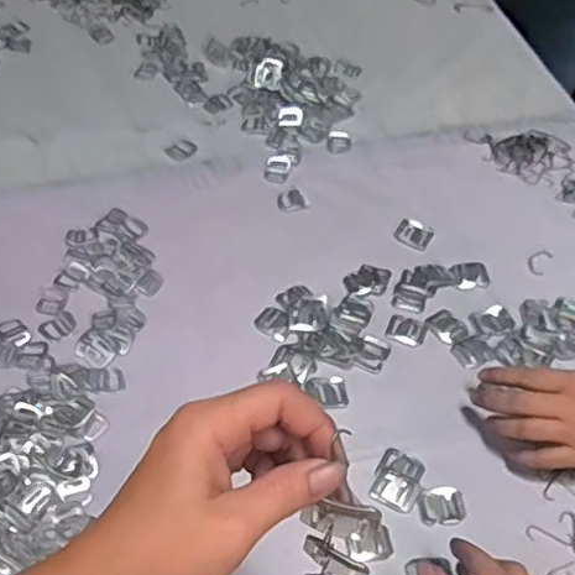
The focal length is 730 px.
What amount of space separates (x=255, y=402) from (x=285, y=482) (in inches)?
1.41

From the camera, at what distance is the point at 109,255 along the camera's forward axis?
2.349 ft

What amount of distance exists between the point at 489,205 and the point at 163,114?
371 mm

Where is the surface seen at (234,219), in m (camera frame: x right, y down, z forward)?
(-0.058, -0.065, 0.775)

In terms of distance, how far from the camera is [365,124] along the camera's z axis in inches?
35.37

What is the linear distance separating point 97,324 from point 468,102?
0.537 meters

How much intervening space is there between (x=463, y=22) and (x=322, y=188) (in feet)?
1.244

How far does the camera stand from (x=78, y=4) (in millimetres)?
1010

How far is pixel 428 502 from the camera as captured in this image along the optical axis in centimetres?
58.3

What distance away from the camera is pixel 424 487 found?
1.940 ft

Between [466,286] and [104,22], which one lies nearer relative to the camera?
[466,286]

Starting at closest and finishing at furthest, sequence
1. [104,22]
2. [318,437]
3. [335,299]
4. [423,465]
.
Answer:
[318,437] → [423,465] → [335,299] → [104,22]

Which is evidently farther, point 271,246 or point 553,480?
point 271,246

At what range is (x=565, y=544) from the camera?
1.895ft

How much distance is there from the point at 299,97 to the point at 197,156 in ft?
0.510

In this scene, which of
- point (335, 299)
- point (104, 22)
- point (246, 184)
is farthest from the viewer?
point (104, 22)

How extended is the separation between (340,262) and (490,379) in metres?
0.193

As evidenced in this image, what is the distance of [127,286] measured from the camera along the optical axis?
0.694 metres

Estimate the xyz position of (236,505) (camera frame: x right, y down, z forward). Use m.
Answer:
(-0.020, 0.087, 0.282)

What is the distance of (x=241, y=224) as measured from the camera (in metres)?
0.771

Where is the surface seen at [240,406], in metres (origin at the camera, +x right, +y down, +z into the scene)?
(-0.019, 0.049, 0.295)

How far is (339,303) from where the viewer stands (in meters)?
0.710

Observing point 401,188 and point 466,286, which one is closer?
point 466,286
